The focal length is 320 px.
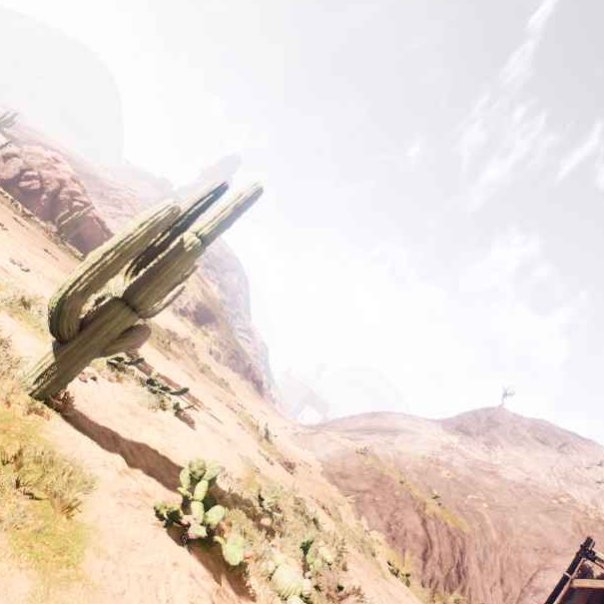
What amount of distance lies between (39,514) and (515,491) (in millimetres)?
23638

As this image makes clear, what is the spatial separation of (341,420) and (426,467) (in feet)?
85.4

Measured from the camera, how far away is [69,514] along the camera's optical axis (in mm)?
2132

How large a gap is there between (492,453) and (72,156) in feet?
286

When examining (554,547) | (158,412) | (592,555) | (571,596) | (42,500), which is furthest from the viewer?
(554,547)

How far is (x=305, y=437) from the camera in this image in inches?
855

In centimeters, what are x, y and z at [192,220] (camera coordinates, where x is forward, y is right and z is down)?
(421, -145, -107)

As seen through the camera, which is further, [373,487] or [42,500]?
[373,487]

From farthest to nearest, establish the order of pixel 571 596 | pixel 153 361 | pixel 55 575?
pixel 571 596 → pixel 153 361 → pixel 55 575

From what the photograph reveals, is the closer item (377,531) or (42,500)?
(42,500)

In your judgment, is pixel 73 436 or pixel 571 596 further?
pixel 571 596

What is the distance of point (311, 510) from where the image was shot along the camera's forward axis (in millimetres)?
8735

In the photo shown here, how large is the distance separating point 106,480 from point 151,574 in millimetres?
996

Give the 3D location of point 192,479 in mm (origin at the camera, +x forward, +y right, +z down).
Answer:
(3601, -1258, 2033)

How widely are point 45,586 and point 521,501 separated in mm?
22803

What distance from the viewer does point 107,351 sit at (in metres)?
3.57

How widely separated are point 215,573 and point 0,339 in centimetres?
329

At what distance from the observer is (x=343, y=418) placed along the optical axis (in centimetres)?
4638

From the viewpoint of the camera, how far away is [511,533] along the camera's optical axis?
15.1m

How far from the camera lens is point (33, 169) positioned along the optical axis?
81.9ft

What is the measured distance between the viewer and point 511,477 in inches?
779

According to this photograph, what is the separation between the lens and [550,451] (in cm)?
3666

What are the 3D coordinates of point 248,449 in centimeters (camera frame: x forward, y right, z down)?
(934, -160, 437)
